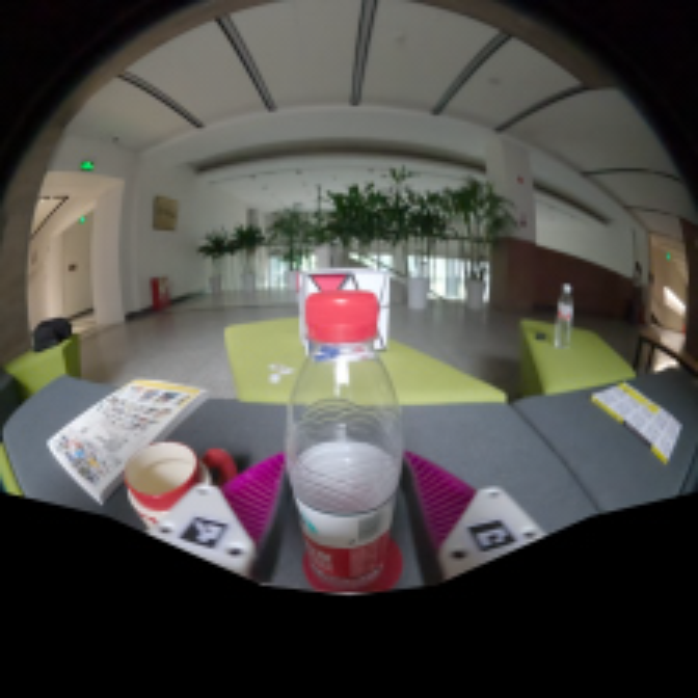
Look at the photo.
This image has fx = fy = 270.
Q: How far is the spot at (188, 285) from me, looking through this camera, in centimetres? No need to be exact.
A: ~526 cm
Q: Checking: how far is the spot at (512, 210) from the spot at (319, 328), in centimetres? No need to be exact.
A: ~467 cm
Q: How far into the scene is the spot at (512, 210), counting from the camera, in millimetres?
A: ~3324 mm
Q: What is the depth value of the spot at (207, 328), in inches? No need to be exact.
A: ~107 in
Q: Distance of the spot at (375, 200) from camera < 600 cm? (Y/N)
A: Y
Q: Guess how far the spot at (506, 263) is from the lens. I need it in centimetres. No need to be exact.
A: ~367 cm
